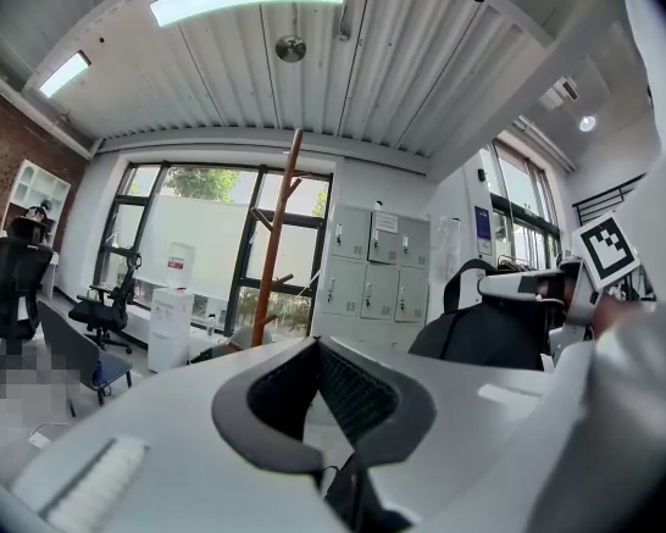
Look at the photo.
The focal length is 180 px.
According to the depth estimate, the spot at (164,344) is 127cm from the camera.
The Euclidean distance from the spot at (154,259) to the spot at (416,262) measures 321cm.
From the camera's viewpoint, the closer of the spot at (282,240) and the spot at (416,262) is the spot at (416,262).
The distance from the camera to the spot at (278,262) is 215cm.
